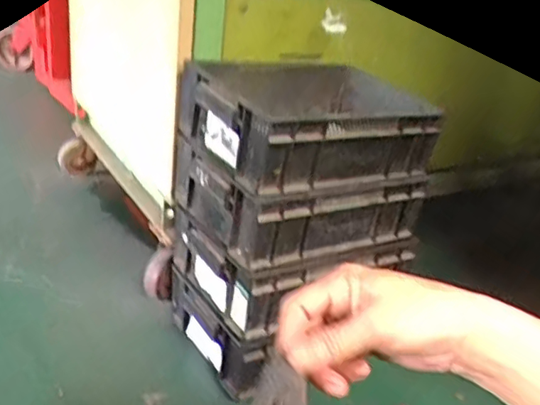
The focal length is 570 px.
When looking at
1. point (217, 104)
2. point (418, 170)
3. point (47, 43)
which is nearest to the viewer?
point (217, 104)

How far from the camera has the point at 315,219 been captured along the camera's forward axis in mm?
822

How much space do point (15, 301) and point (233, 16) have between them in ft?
2.065

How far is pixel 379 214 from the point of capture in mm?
890

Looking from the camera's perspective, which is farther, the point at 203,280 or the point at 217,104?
the point at 203,280

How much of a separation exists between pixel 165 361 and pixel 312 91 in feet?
1.869

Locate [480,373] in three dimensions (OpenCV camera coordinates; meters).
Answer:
(0.121, 0.098, 0.325)

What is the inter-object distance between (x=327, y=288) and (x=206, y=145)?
0.542m

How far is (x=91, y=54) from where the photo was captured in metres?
1.335

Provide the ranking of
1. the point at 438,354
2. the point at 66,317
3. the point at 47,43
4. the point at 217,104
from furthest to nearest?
the point at 47,43, the point at 66,317, the point at 217,104, the point at 438,354

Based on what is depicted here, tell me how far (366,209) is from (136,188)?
1.855ft

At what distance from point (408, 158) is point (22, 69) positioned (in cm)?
234.8

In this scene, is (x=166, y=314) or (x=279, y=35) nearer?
(x=279, y=35)

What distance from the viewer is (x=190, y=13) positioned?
870 mm

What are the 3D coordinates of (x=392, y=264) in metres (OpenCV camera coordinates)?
(0.206, 0.105, 0.953)

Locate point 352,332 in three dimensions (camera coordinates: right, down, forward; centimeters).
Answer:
(4.6, 7.3, 31.7)

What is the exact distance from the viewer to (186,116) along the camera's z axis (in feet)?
2.893

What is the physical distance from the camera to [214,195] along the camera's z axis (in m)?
0.808

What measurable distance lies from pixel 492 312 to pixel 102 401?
695 mm

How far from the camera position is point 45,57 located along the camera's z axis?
2.313 metres

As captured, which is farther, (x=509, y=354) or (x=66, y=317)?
(x=66, y=317)

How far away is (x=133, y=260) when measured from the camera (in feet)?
3.748

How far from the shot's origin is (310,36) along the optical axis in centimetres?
100.5
